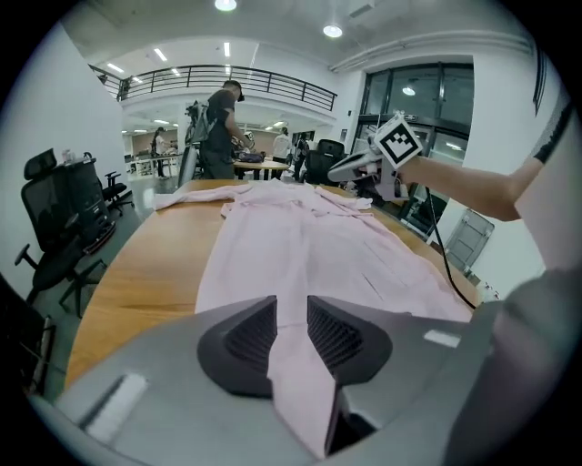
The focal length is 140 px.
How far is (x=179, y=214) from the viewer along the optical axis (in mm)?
349

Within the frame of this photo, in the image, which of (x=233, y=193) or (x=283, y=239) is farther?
(x=233, y=193)

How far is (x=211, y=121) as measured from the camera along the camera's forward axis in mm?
921

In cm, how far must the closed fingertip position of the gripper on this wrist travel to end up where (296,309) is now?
9.3

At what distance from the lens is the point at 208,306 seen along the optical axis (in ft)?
0.539

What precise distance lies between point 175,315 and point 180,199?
1.376ft

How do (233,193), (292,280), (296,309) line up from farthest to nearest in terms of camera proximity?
(233,193)
(292,280)
(296,309)

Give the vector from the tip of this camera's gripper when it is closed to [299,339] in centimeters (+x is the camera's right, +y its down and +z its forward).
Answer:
(0.5, 8.3, 3.6)

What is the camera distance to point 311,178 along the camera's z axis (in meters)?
1.674

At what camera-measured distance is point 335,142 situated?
4.324ft

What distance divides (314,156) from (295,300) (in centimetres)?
163.9

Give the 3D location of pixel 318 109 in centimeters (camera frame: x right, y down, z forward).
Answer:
(109.8, -452.6, 411.1)

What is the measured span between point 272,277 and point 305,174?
1.764m

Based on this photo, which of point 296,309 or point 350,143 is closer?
point 296,309

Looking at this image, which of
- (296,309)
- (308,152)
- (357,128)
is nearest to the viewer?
(296,309)

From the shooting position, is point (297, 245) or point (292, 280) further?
point (297, 245)

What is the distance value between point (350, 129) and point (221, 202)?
5.465 meters

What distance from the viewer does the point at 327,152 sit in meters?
1.386

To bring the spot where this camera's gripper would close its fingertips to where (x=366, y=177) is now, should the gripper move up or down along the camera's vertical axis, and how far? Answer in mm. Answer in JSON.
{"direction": "up", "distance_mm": 165}

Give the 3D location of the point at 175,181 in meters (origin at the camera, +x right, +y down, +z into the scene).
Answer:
(-3.296, -1.423, 3.208)

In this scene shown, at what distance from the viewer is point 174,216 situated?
337mm

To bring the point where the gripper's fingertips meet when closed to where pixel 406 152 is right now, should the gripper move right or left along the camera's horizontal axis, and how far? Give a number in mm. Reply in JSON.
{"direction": "right", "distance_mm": 188}

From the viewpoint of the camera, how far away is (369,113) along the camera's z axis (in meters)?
3.456

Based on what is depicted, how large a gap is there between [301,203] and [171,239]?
0.438 meters

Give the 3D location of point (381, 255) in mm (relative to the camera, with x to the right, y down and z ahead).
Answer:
(245, 66, 324)

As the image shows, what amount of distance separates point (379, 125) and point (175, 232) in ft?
17.365

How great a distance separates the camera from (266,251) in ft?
0.909
